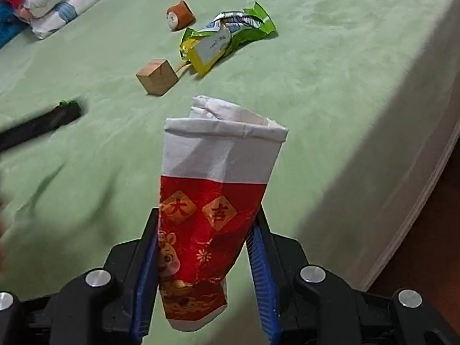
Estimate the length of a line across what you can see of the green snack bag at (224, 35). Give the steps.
Physical size ≈ 4.9 cm
Opposite edges: (214, 18), (234, 51)
Apparent size = √((234 - 214)² + (51 - 18)²) = 39 px
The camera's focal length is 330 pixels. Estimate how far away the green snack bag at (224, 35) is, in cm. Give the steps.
Depth = focal length × physical size / apparent size = 330 × 4.9 / 39 = 41.5 cm
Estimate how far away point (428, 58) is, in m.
0.29
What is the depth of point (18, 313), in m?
0.06
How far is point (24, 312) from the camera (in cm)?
6.5
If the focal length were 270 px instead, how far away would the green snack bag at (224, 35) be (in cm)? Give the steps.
Depth = focal length × physical size / apparent size = 270 × 4.9 / 39 = 33.9 cm
